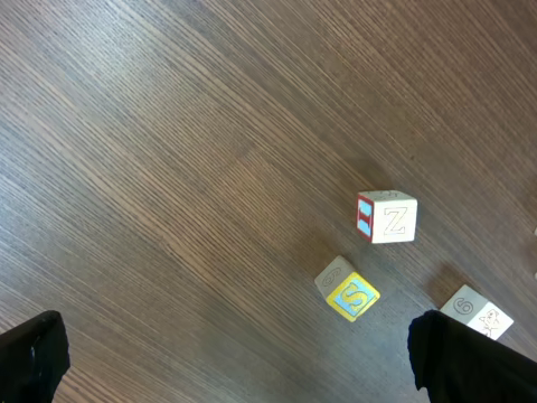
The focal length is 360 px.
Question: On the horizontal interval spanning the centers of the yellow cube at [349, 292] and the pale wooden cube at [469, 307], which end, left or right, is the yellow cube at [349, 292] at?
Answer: left

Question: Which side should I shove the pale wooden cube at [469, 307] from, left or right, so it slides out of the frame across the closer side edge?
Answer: left

